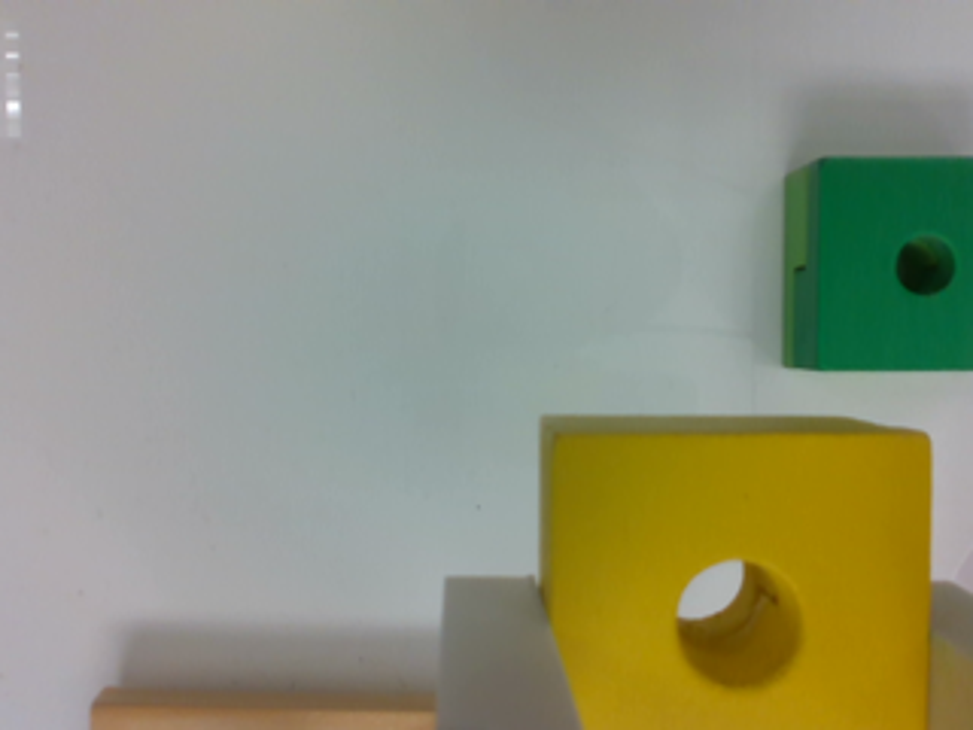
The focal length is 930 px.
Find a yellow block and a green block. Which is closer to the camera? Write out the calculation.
Yellow block: pixel (655, 500), depth ~ 11.5 cm
Green block: pixel (880, 226), depth ~ 24.1 cm
Depths: 11.5 < 24.1
Closer: yellow block
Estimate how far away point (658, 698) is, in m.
0.116
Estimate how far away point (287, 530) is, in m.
0.272
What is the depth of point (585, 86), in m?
0.267
